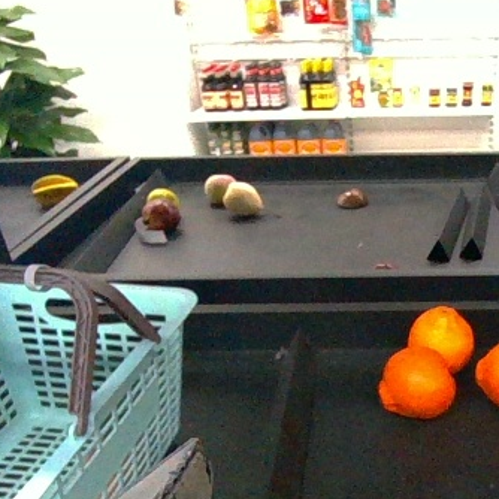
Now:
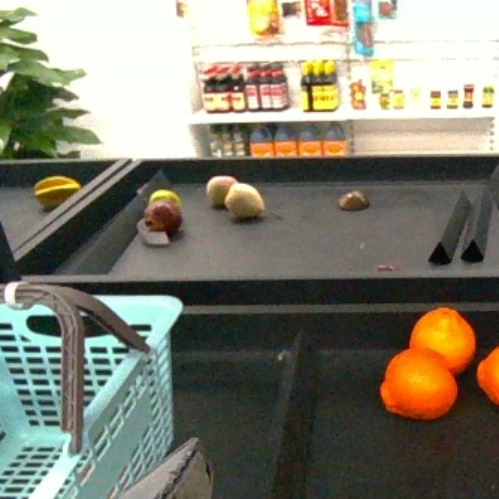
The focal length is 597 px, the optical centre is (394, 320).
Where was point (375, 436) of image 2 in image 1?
[373, 436]
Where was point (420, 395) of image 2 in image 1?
[418, 393]
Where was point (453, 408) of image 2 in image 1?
[451, 407]
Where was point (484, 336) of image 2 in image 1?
[483, 335]
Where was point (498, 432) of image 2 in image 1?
[496, 431]
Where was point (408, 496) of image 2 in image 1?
[406, 495]
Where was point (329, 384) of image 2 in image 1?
[327, 383]
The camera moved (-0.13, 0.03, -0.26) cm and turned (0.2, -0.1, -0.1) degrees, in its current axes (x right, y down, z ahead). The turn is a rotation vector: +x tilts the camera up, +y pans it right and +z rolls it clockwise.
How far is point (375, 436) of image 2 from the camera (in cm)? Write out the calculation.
Match in image 1: (373, 436)
Lens distortion: small
Without the rotation = (373, 436) rotated by (-0.2, 0.1, 0.1) degrees = (374, 438)
Parallax in y = 438 - 436 = 2 px, too small to triangulate
Depth: about 74.5 cm
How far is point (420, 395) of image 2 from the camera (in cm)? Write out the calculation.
Match in image 1: (418, 393)
Lens distortion: small
Without the rotation = (418, 393) rotated by (-0.2, 0.1, 0.1) degrees = (419, 395)
Parallax in x = 419 - 420 = -1 px, too small to triangulate
Depth: about 74.3 cm
